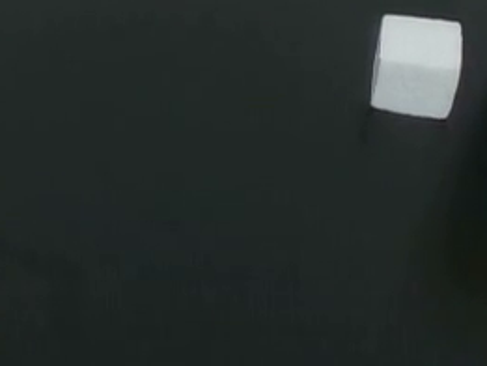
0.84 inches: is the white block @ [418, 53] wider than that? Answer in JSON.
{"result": true}
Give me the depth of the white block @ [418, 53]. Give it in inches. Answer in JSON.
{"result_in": 19.0}
